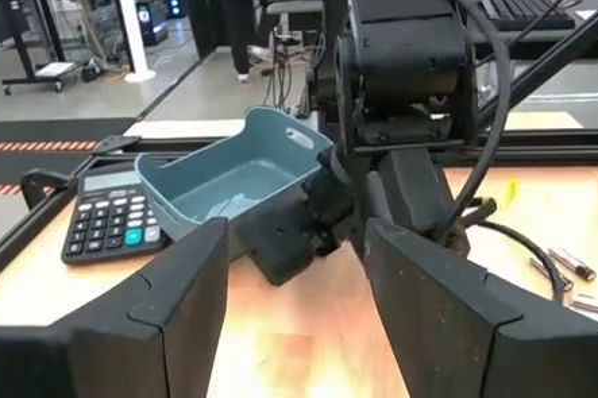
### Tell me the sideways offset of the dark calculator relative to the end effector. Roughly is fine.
left by 18 centimeters

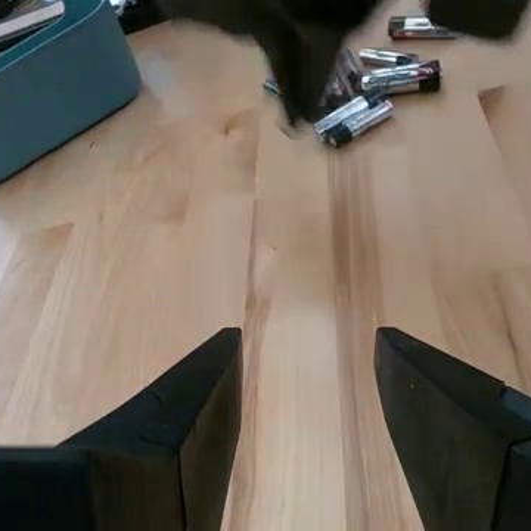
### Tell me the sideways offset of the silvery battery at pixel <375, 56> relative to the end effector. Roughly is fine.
right by 6 centimeters

